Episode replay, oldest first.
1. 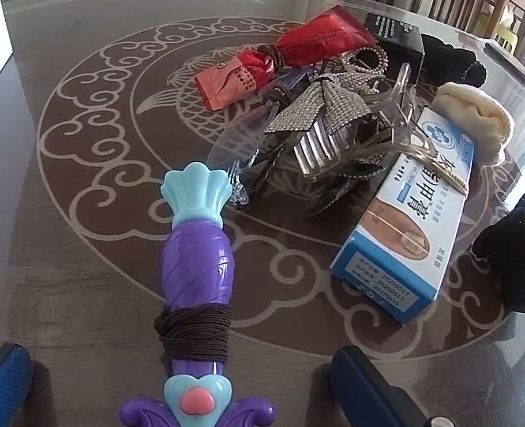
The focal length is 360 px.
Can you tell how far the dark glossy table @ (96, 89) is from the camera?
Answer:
approx. 20.0 cm
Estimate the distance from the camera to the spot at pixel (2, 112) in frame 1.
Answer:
approx. 17.4 cm
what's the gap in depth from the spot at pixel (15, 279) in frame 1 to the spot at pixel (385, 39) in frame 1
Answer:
approx. 14.5 cm
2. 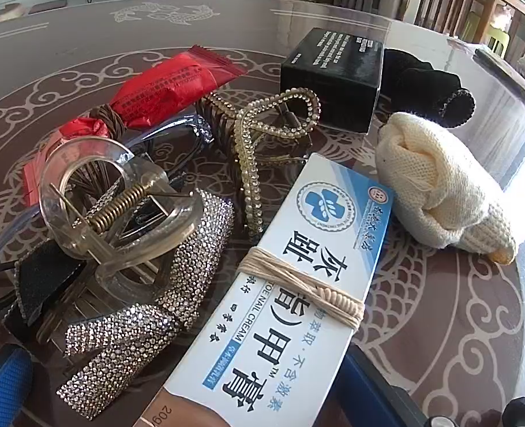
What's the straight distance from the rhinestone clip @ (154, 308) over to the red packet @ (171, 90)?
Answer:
approx. 10.4 cm
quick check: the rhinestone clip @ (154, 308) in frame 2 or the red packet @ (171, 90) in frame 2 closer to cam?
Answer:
the rhinestone clip
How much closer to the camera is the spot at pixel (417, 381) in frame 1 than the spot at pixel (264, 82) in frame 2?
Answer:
12.1 cm
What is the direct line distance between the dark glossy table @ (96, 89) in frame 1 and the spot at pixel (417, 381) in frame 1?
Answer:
approx. 23.3 cm
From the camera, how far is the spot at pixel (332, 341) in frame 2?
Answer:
approx. 9.7 cm
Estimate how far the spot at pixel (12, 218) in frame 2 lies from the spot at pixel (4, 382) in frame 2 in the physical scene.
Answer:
approx. 8.4 cm
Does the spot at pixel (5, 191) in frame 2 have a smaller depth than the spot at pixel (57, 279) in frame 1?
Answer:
no
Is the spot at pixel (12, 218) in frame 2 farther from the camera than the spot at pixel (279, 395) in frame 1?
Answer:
yes
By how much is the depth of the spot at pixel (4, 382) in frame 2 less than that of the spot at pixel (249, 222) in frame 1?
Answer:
7.7 cm
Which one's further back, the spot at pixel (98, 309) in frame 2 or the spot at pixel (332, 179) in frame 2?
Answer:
the spot at pixel (332, 179) in frame 2
